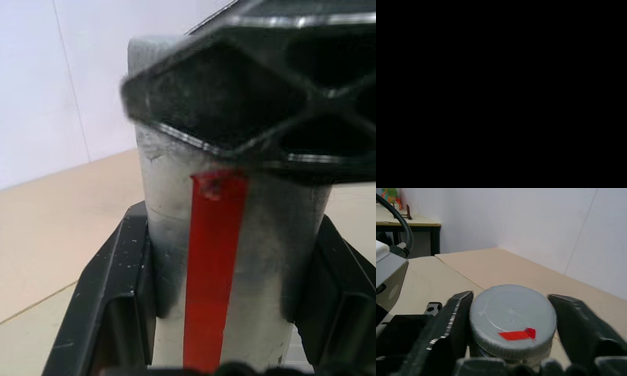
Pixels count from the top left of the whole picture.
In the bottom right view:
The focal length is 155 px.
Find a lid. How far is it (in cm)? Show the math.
Pixel: (512, 315)
Endpoints: (470, 312), (554, 333)
Span in pixels = sqrt((554 - 470)^2 + (333 - 312)^2) = 87 px
Physical span ≈ 4.1 cm
Depth = focal length * physical span / span in pixels = 155 * 4.1 / 87 = 7.3 cm
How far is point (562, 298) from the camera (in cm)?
8.4
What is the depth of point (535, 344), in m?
0.06
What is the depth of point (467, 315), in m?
0.08
